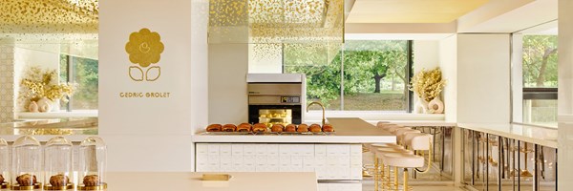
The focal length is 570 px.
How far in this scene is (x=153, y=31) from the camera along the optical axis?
4754 millimetres

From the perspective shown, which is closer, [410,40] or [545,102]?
[545,102]

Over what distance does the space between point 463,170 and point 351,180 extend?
152 inches

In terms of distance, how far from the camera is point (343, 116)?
9.55 m

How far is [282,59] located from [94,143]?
6.53 meters

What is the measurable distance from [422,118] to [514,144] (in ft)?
8.58

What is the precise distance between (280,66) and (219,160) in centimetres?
404

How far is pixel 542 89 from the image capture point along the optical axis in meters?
7.30

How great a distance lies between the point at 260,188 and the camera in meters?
2.43

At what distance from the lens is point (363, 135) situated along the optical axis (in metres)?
4.73

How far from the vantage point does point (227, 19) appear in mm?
5180

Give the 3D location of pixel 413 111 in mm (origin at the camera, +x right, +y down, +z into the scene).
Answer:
(2121, 262, 9445)

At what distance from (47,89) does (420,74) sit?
6140 mm

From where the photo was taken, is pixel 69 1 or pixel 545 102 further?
pixel 545 102

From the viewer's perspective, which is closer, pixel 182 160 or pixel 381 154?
pixel 182 160

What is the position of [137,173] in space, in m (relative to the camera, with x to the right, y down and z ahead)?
(-0.77, 0.40, 2.91)

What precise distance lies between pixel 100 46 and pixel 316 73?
17.5 ft

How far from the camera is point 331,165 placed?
15.5 feet

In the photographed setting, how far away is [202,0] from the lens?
5.04 m

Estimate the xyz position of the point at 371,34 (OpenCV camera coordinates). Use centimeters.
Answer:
(124, -89, 834)

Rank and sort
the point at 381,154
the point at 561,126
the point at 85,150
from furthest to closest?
the point at 381,154, the point at 561,126, the point at 85,150

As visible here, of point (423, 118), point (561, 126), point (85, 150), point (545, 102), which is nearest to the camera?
point (85, 150)

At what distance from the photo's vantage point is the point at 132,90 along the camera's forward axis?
4805 mm
